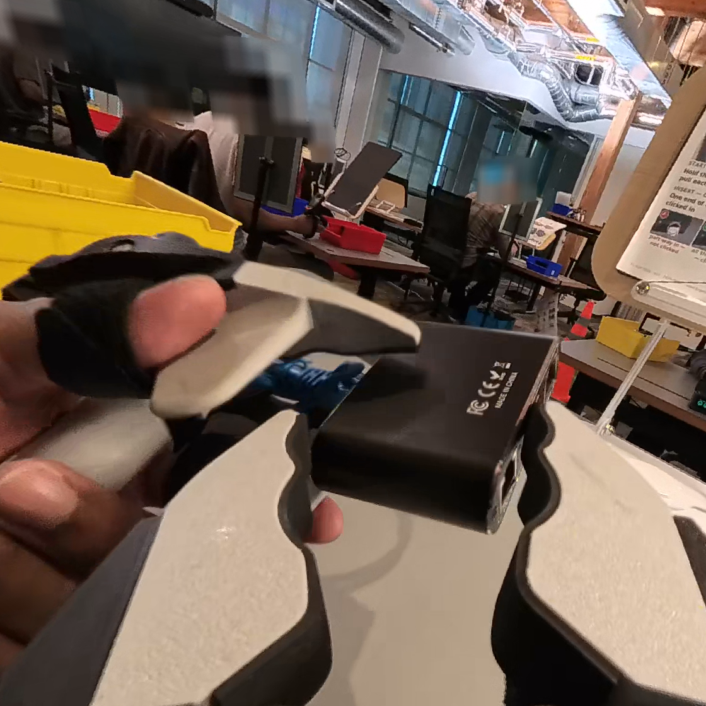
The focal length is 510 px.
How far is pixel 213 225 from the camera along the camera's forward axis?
0.530 m

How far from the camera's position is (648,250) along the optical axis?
0.480m

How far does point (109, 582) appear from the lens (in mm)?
79

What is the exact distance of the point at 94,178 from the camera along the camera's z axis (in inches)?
24.15

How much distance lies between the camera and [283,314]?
15.0 centimetres

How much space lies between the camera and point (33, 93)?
12.798 feet

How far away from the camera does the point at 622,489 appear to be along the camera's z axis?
0.287 feet

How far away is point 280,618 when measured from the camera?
0.068 metres
